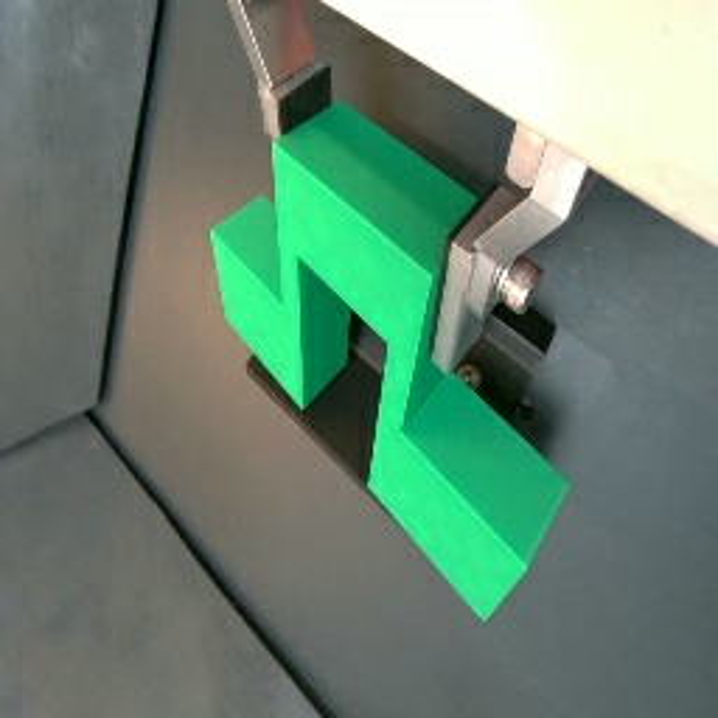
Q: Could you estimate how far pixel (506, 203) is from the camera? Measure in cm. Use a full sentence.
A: In this image, the depth of pixel (506, 203) is roughly 10.7 cm.
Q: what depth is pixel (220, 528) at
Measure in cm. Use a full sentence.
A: The camera is separated from pixel (220, 528) by 31.4 cm.
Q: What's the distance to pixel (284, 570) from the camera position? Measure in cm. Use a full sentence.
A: From where the picture was taken, pixel (284, 570) is about 28.9 cm away.
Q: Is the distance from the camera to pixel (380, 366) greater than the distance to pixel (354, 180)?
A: Yes.
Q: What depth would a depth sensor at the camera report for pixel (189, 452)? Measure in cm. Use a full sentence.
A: From the viewpoint of this photo, pixel (189, 452) is 31.8 cm away.
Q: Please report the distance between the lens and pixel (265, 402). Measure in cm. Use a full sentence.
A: The distance between the lens and pixel (265, 402) is 27.5 cm.
